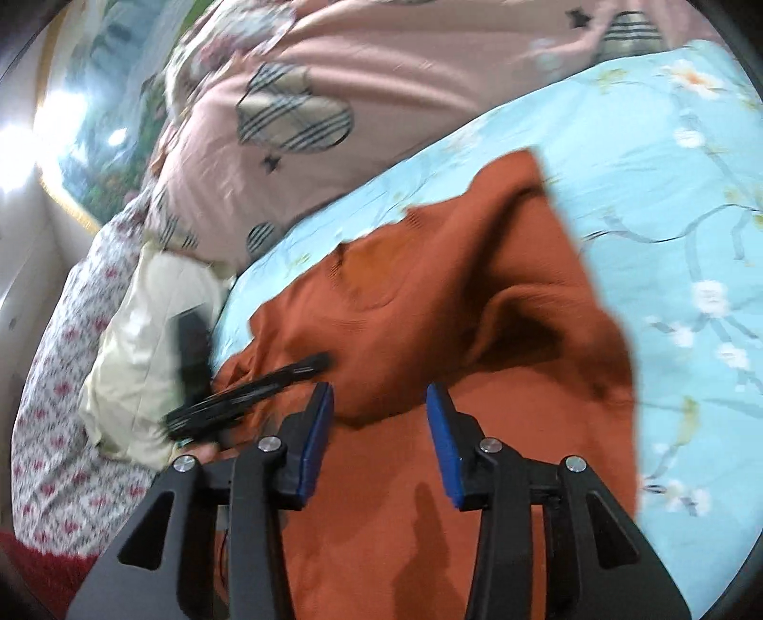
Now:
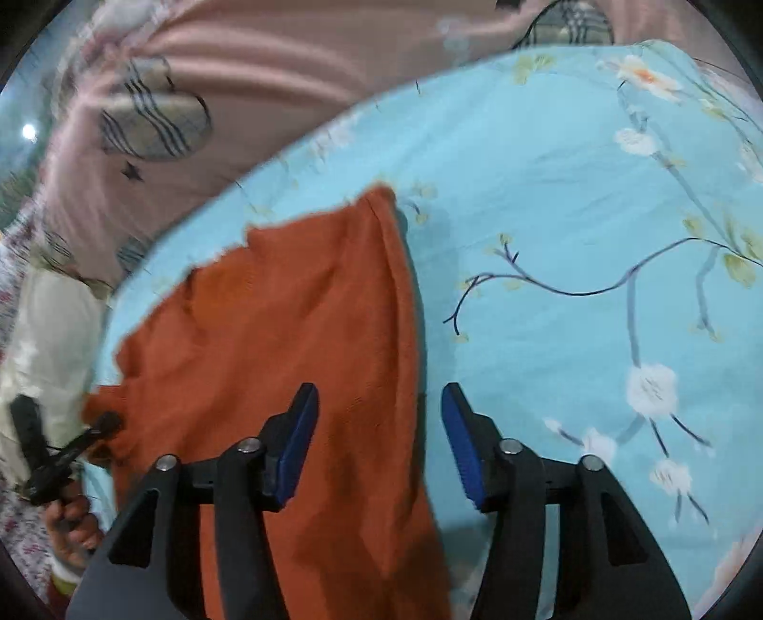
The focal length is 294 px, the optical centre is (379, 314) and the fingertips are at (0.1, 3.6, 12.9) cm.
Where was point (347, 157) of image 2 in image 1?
[479, 154]
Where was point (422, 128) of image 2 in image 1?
[536, 131]
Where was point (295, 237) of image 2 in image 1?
[452, 209]
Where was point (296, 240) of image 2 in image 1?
[453, 211]
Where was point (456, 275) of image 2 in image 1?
[579, 234]
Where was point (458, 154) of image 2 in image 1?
[568, 152]
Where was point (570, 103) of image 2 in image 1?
[640, 109]
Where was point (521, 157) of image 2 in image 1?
[611, 153]
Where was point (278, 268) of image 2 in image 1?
[436, 235]
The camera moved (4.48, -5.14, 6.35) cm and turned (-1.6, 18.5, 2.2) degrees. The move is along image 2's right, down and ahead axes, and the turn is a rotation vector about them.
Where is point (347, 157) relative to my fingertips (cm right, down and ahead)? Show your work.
In image 1: (479, 154)
Lens distortion: too large to triangulate
Depth: about 26.1 cm
Right of the camera: about -3.2 cm
Down from the camera: about -15.5 cm
From the fingertips = (right, down, depth) - fingertips = (-3.2, -15.5, 26.1) - (0.1, 3.6, 12.9) = (-3.3, -19.1, 13.2) cm
Would the fingertips close on that exact spot? no
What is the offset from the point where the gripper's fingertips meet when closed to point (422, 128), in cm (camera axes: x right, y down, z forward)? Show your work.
In image 1: (536, 131)
Lens distortion: too large to triangulate
Depth: about 22.5 cm
Right of the camera: about 3.9 cm
Down from the camera: about -16.8 cm
From the fingertips = (right, down, depth) - fingertips = (3.9, -16.8, 22.5) - (0.1, 3.6, 12.9) = (3.8, -20.4, 9.6) cm
Would the fingertips close on that exact spot? no
